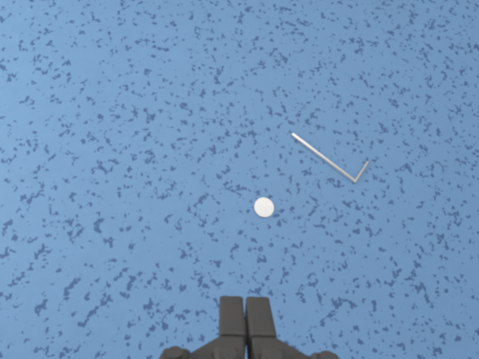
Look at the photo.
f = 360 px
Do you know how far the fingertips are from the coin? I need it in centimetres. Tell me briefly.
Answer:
23.3cm, roughly.
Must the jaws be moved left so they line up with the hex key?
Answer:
no
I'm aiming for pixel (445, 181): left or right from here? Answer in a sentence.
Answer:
I'd say right.
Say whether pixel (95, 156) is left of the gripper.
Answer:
yes
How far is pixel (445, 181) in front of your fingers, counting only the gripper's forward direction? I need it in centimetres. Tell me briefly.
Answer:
Something like 27.7cm.
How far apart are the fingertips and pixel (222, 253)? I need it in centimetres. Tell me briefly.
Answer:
Close to 21.2cm.
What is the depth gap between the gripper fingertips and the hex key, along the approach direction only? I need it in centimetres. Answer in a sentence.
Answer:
It's 26.3cm.
